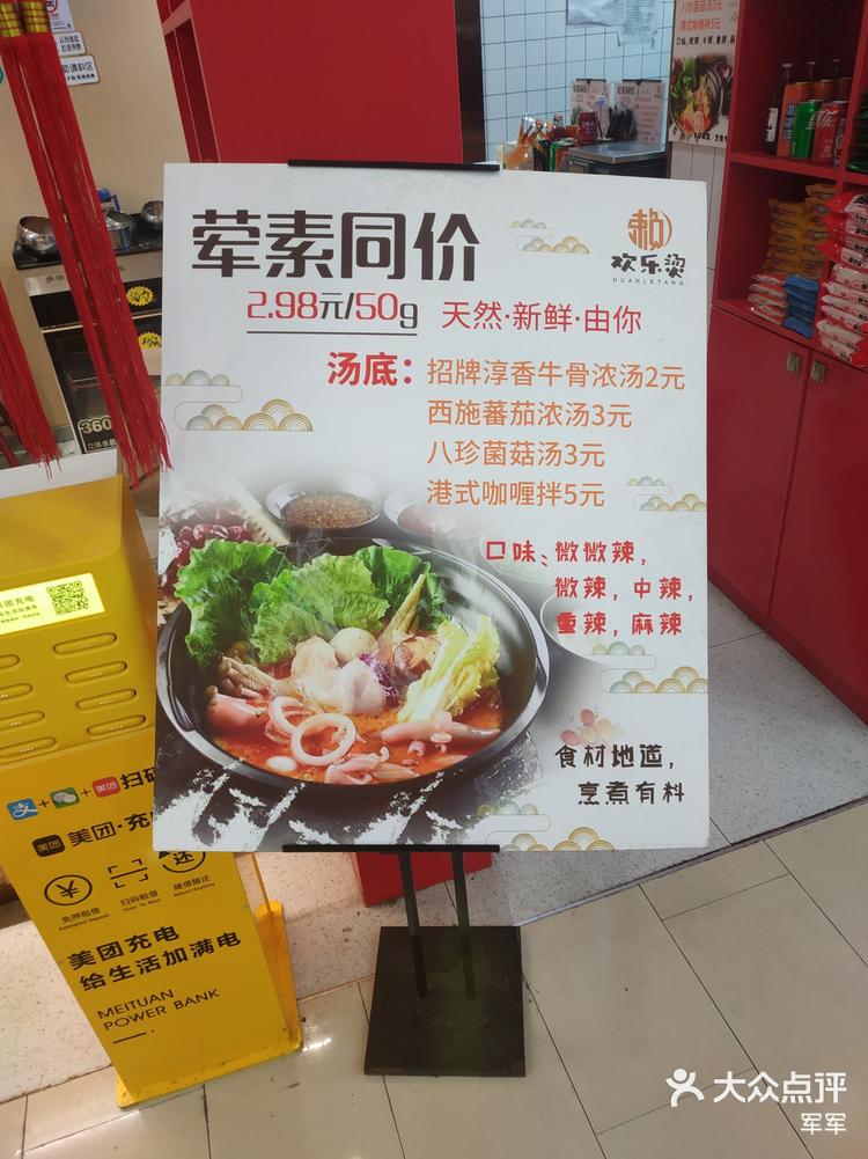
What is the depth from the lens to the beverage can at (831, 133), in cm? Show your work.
Edges: (833, 101), (824, 165)
Physical span across the view ≈ 14.0 cm
Apparent span = sqrt((833 - 824)^2 + (165 - 101)^2) = 65 px
Focal length ≈ 800 px
Distance from the camera = focal length * physical span / apparent span = 800 * 14.0 / 65 = 172.3 cm
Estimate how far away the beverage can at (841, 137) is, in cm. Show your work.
Edges: (845, 101), (836, 166)
Physical span across the view ≈ 13.7 cm
Apparent span = sqrt((845 - 836)^2 + (166 - 101)^2) = 66 px
Distance from the camera = focal length * physical span / apparent span = 800 * 13.7 / 66 = 166.1 cm
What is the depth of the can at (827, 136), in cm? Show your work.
Edges: (833, 101), (824, 165)
Physical span across the view ≈ 14.0 cm
Apparent span = sqrt((833 - 824)^2 + (165 - 101)^2) = 65 px
Distance from the camera = focal length * physical span / apparent span = 800 * 14.0 / 65 = 172.3 cm
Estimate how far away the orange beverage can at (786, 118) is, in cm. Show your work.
Edges: (801, 81), (777, 156)
Physical span across the view ≈ 18.5 cm
Apparent span = sqrt((801 - 777)^2 + (156 - 81)^2) = 79 px
Distance from the camera = focal length * physical span / apparent span = 800 * 18.5 / 79 = 187.3 cm
